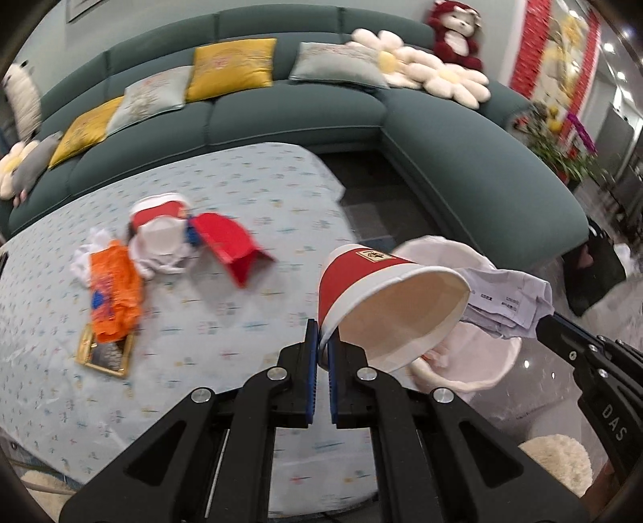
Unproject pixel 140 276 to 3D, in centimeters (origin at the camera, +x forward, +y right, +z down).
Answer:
(24.3, -22.3, 1.9)

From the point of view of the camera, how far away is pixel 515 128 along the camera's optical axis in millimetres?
1318

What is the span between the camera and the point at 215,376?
0.20 metres

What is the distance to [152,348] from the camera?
21.1 centimetres

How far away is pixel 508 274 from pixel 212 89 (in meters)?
1.21

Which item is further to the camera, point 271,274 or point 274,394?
point 271,274

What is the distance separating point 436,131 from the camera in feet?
2.24

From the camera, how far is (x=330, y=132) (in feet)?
2.84

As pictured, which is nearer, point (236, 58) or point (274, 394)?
point (274, 394)

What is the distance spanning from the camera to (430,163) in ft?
2.16

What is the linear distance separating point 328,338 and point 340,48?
130.7 centimetres

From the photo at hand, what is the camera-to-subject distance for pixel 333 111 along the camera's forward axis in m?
0.82

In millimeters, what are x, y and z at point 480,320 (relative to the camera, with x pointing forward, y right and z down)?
(159, 122, 46)

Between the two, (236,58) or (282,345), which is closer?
(282,345)

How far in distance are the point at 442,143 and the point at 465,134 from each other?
145 millimetres

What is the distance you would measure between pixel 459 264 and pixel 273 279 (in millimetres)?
326

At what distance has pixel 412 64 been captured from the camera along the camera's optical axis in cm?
102.2

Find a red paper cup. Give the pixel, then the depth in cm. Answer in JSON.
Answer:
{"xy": [386, 297], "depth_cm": 14.2}
